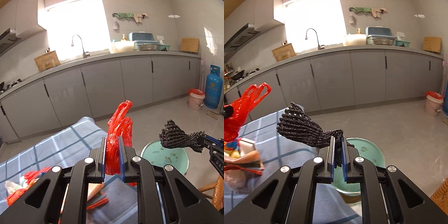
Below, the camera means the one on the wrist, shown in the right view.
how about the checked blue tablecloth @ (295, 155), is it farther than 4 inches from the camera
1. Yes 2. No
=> 1
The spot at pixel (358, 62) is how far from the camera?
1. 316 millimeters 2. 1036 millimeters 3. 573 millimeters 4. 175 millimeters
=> 2
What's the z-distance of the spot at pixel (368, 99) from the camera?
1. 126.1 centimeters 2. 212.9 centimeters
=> 1
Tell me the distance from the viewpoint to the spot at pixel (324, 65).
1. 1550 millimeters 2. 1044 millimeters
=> 2
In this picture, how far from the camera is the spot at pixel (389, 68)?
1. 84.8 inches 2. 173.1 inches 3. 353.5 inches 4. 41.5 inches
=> 4
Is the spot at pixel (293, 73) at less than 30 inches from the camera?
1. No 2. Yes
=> 1
